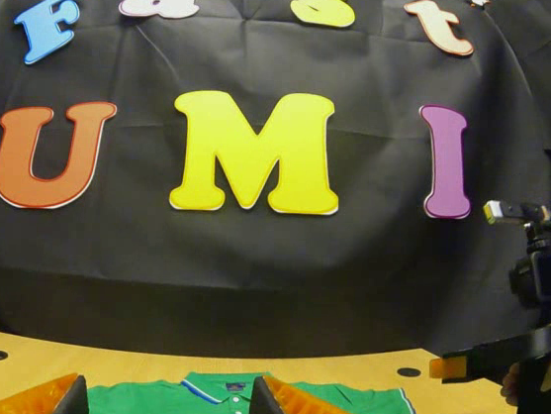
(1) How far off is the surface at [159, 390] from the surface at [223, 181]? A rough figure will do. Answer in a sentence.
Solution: The vector from the surface at [223, 181] to the surface at [159, 390] has a length of 18 in.
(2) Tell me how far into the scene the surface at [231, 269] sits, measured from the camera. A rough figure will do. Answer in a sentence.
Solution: The surface at [231, 269] appears at a camera distance of 24 in.
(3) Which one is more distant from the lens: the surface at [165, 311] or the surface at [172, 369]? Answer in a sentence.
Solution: Between the surface at [165, 311] and the surface at [172, 369], the object deeper in the scene is the surface at [165, 311].
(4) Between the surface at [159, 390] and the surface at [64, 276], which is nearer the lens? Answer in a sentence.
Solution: Of the surface at [64, 276] and the surface at [159, 390], the lower depth value goes to the surface at [159, 390].
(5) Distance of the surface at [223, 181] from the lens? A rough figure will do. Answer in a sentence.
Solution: The distance between the lens and the surface at [223, 181] is 25 in.
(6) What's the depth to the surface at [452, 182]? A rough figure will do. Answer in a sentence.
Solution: The distance between the lens and the surface at [452, 182] is 28 in.
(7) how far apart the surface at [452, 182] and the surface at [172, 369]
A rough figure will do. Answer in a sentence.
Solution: The straight-line distance between the surface at [452, 182] and the surface at [172, 369] is 31 in.
